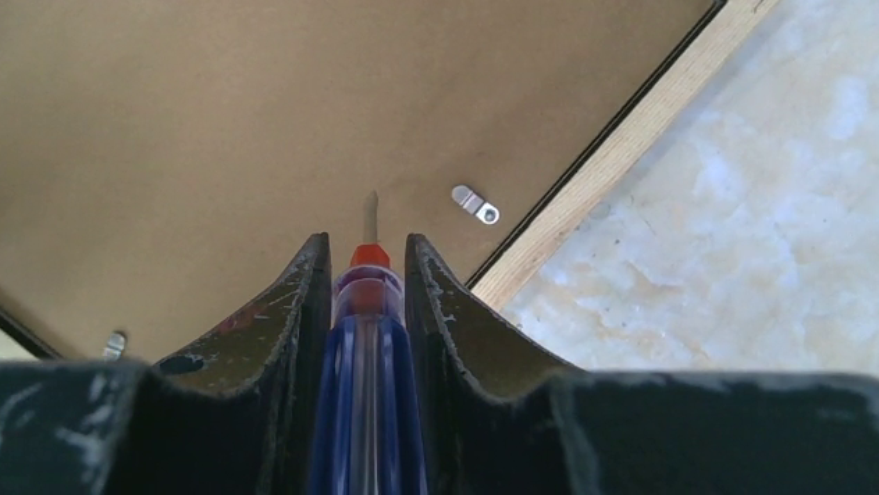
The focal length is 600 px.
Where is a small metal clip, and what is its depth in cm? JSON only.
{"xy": [468, 199], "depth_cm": 26.4}
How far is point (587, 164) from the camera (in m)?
0.250
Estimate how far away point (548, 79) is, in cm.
25.4
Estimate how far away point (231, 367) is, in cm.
7.1
